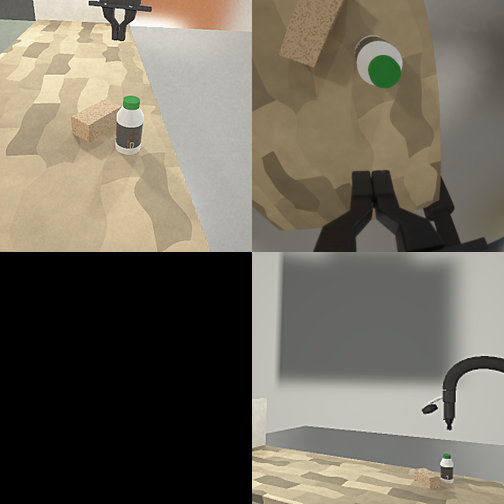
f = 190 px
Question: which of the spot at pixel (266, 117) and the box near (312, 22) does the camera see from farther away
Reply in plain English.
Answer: Between the spot at pixel (266, 117) and the box near (312, 22), the greater distance from the camera belongs to the spot at pixel (266, 117).

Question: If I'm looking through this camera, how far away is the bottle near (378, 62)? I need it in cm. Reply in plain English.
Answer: The bottle near (378, 62) is at a depth of 16.7 centimetres.

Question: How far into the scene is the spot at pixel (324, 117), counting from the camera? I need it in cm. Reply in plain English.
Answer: Measured from the camera, the spot at pixel (324, 117) is 30.8 centimetres away.

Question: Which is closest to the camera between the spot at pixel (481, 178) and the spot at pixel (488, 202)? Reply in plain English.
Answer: From the camera's viewpoint, the closer of the spot at pixel (481, 178) and the spot at pixel (488, 202) is the spot at pixel (481, 178).

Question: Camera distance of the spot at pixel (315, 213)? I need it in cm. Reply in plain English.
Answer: The distance between the lens and the spot at pixel (315, 213) is 45.9 centimetres.

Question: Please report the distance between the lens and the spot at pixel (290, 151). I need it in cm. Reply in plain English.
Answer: In camera coordinates, the spot at pixel (290, 151) has a depth of 33.6 centimetres.

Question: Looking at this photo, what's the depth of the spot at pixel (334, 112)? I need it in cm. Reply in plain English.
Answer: Seen from the camera, the spot at pixel (334, 112) lies at a depth of 30.5 centimetres.

